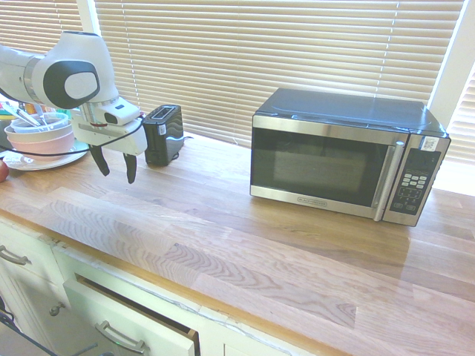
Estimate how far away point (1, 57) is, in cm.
52.3
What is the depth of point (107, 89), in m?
0.619
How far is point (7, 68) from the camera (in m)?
0.526
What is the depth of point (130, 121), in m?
0.634
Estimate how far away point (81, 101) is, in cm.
54.8
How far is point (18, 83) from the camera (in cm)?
52.4
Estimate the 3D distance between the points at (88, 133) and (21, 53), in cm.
20.6
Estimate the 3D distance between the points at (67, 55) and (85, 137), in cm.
23.0
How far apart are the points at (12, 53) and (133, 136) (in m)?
0.253
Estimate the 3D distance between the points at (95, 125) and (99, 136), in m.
0.040
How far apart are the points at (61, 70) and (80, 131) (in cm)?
22.8
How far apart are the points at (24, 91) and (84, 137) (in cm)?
19.4
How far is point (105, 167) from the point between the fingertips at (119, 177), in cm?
4.5
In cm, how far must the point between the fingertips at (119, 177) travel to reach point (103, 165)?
5.0
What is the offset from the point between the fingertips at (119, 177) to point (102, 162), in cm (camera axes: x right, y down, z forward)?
-3.8, -3.8, -1.1
